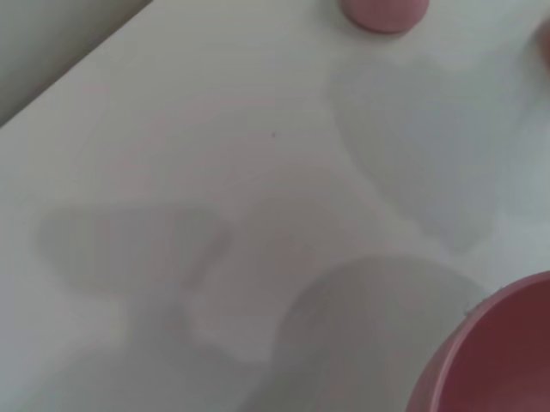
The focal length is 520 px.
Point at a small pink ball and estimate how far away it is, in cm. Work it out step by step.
Location: (381, 16)
Opposite edges: (348, 16), (423, 16)
Size in pixels = 423 - 348 = 75 px
Real size ≈ 5.2 cm
Distance from the camera = focal length · real size / size in pixels = 520 · 5.2 / 75 = 36.1 cm
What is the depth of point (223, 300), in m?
0.30
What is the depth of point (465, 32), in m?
0.39
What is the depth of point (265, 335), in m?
0.30
